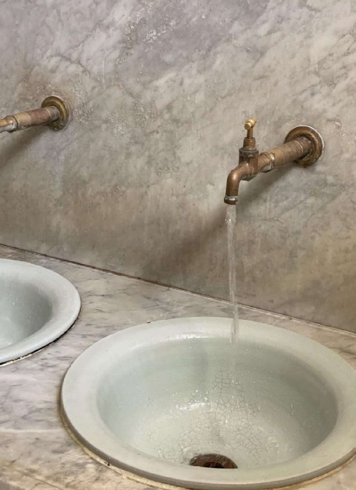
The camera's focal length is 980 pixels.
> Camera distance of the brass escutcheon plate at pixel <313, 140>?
1.321 meters
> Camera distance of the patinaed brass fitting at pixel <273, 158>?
1.268 meters
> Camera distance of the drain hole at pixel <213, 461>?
1.263 meters
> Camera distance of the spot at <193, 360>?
1.363 meters
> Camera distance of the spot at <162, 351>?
1.347 meters
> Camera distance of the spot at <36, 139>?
1.598 meters
